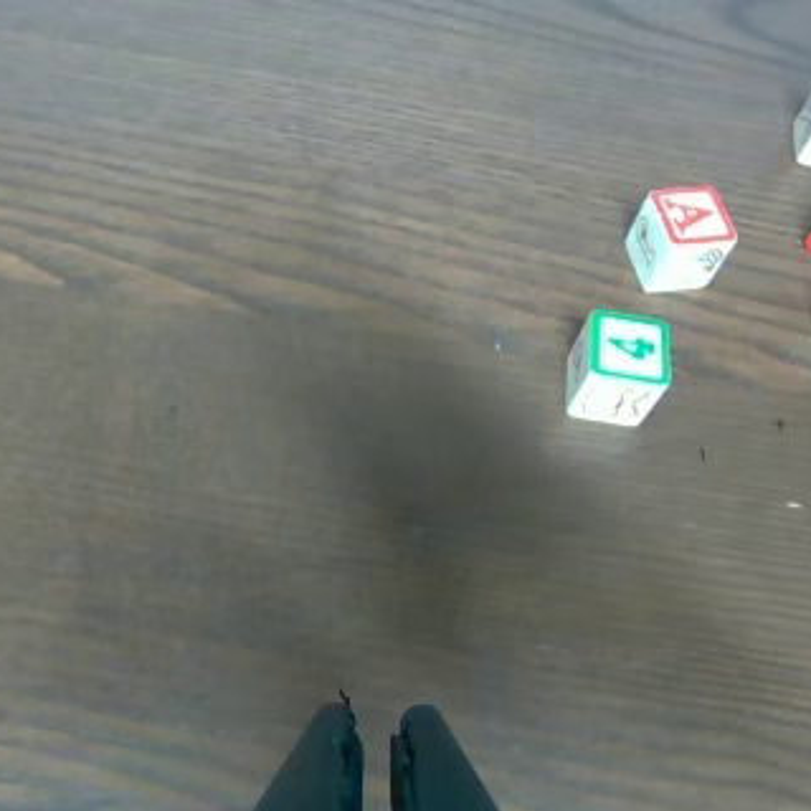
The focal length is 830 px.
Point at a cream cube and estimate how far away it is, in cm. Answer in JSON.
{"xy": [617, 368], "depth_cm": 29.5}
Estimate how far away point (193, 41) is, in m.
0.396
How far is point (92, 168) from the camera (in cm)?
35.4
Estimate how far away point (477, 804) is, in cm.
6.9
